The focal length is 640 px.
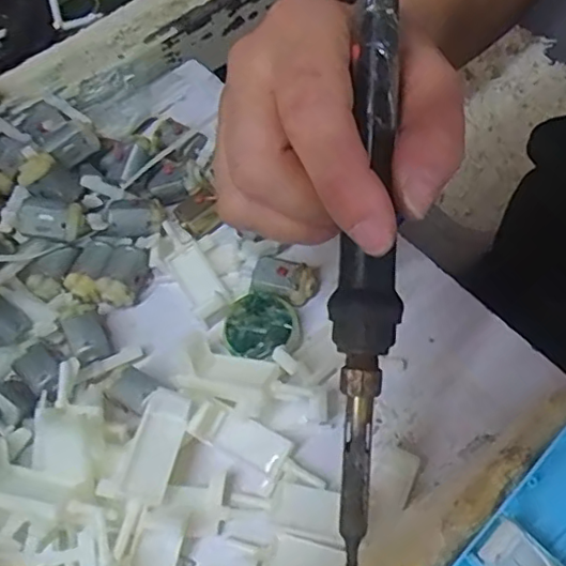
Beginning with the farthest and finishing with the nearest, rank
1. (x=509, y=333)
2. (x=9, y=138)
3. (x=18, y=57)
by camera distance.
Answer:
1. (x=18, y=57)
2. (x=9, y=138)
3. (x=509, y=333)

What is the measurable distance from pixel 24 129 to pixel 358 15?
0.743ft

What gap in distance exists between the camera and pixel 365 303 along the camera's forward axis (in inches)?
7.46

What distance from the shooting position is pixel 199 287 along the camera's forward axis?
0.303m

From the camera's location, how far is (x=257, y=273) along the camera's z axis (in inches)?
11.91

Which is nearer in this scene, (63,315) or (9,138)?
(63,315)

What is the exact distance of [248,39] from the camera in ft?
0.686

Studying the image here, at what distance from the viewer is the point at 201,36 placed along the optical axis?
0.407m

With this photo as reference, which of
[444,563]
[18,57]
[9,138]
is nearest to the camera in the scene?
[444,563]

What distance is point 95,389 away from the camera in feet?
0.955

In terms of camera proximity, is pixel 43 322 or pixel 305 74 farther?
pixel 43 322

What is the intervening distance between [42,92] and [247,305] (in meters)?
0.192

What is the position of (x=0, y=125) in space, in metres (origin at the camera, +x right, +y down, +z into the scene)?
(-0.143, -0.081, 0.340)

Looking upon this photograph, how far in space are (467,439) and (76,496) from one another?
0.154 metres

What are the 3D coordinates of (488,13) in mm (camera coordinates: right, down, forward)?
(110, -145, 323)

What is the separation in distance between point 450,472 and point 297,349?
84 millimetres

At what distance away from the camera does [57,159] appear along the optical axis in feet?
1.083

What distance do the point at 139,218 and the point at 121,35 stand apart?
143 millimetres

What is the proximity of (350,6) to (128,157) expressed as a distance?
0.549 ft

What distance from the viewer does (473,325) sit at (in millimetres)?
290

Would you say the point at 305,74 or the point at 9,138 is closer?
the point at 305,74

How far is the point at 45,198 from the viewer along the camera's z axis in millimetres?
318

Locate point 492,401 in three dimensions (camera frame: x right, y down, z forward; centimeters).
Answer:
(9.1, 5.1, 27.1)
